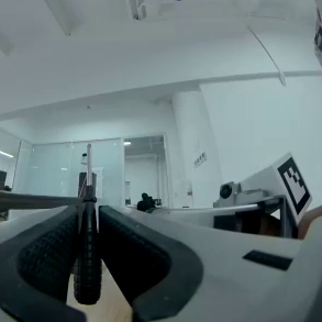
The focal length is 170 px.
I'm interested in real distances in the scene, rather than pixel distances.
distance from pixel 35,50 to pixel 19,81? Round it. 0.8 m.
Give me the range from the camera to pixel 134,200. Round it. 5.3 m.
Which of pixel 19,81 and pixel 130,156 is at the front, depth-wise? Pixel 19,81.
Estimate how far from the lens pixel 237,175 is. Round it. 1.8 m.
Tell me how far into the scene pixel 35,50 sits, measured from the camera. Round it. 2.0 m.
